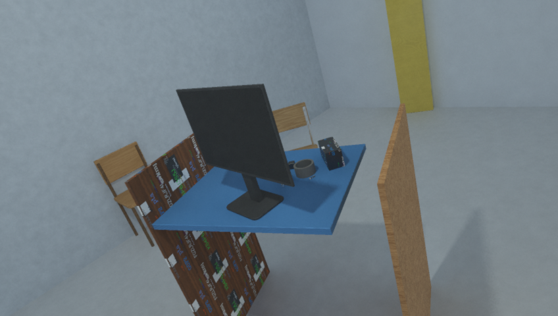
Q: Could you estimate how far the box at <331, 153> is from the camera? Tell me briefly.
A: Close to 1.49 metres.
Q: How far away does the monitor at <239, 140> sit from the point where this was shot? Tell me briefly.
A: Close to 1.28 metres.
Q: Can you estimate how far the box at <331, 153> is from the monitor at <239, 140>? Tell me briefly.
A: They're about 0.43 metres apart.
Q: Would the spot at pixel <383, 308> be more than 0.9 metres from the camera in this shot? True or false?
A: true
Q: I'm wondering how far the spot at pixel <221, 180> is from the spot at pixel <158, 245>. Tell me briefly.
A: Looks like 0.42 metres.
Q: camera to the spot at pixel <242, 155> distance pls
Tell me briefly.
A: Approximately 1.32 metres.
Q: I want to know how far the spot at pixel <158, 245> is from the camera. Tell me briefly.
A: Maybe 1.58 metres.
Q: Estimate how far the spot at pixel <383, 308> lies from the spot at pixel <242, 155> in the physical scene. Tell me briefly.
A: It's about 1.25 metres.
